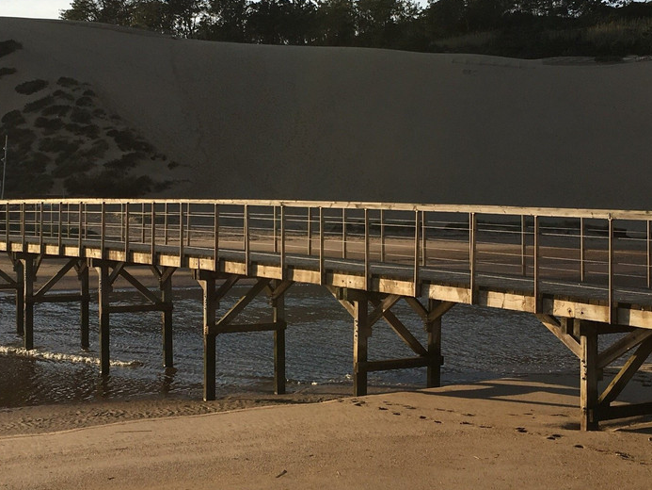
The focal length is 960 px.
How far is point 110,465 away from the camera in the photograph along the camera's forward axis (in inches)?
385

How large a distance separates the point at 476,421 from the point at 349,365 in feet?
25.7

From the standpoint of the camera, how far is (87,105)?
77488 millimetres

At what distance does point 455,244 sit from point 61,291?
1493cm

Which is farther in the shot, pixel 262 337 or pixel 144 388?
pixel 262 337

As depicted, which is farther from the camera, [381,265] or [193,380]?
[193,380]

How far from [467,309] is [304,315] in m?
4.84

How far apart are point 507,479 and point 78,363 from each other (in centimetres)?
1366

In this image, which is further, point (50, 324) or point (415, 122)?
point (415, 122)

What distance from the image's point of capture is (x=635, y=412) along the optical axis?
36.3 feet

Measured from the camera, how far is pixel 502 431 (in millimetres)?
10995

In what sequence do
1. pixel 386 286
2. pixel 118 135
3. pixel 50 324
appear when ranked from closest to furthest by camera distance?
1. pixel 386 286
2. pixel 50 324
3. pixel 118 135

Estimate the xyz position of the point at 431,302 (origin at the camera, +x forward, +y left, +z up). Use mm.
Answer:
(15022, -1641, -886)

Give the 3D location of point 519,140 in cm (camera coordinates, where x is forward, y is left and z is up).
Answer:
(7296, -1466, 787)

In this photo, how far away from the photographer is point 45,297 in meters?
22.9

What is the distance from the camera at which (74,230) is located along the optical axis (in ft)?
145

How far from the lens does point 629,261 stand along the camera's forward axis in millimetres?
33051

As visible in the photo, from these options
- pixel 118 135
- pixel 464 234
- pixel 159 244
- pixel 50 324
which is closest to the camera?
pixel 159 244

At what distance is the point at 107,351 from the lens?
19.0 meters

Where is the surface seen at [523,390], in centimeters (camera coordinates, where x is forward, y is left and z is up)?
(1435, -293, -216)

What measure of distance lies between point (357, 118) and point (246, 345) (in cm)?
5928

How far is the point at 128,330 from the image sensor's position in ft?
82.1

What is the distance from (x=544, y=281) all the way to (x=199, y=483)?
209 inches
